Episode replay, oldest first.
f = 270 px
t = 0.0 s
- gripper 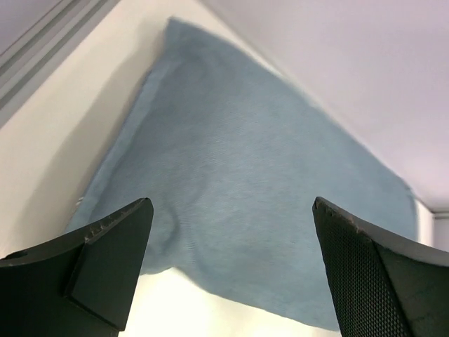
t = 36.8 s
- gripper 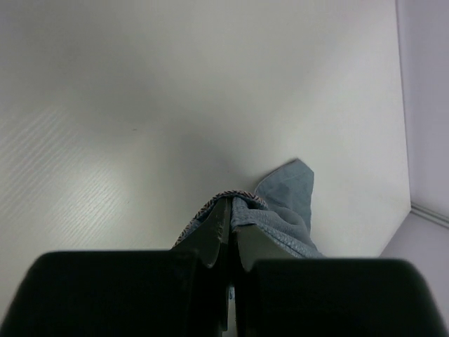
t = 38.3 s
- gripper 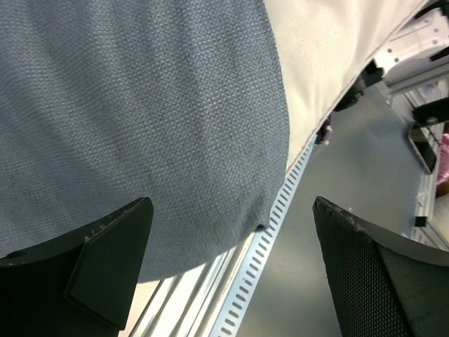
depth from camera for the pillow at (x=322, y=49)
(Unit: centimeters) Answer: 18.7 cm.
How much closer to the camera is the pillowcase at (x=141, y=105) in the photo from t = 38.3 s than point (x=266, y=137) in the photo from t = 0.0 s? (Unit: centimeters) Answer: 24.0 cm.
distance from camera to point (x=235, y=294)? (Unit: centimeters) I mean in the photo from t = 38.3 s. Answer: 36.3 cm.
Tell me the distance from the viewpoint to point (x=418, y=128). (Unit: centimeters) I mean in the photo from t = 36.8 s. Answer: 68.3 cm.
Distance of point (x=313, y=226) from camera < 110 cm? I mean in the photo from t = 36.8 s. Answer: Yes.
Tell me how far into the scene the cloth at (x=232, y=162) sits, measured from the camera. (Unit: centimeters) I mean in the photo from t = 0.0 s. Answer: 35.0 cm.
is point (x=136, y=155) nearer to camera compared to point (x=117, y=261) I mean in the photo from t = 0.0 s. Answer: No.
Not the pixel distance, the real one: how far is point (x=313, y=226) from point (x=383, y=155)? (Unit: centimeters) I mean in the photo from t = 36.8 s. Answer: 25.1 cm.
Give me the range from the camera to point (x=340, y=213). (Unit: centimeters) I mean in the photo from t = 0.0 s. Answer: 11.5 cm.
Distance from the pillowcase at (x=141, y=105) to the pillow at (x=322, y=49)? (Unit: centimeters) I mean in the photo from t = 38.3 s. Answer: 12.8 cm.
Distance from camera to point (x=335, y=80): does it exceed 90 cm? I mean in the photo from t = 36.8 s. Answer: No.
